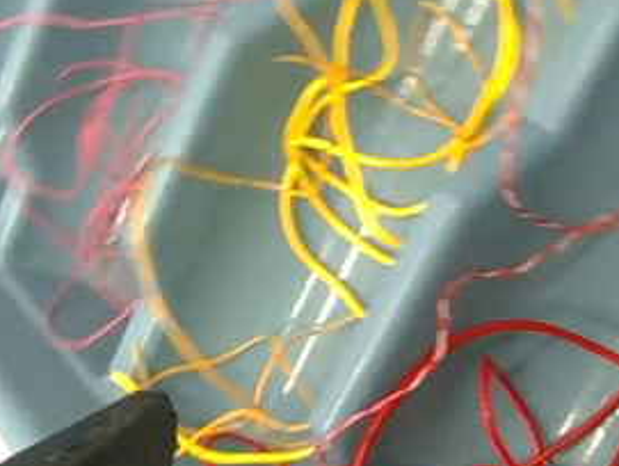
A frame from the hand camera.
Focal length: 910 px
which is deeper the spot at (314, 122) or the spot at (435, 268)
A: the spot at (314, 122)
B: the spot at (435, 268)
A

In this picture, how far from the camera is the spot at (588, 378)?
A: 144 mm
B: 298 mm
B

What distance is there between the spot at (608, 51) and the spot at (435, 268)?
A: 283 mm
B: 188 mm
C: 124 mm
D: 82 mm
D

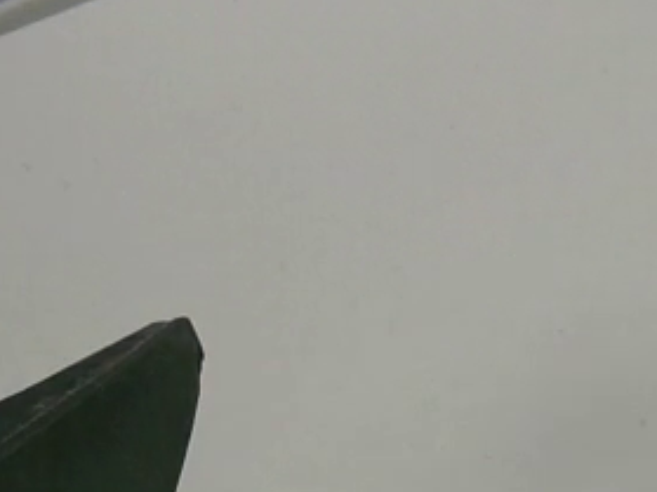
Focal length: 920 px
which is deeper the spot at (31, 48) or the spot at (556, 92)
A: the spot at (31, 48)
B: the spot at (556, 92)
A

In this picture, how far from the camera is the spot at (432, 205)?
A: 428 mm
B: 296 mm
A

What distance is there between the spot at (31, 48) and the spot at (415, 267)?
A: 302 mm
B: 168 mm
A

